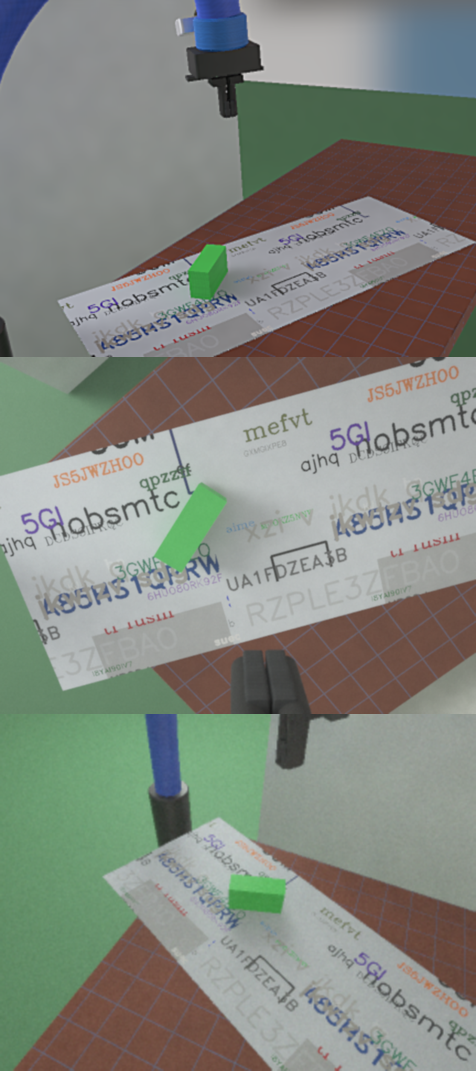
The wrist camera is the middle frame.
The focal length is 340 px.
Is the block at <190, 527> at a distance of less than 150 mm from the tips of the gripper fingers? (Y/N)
N
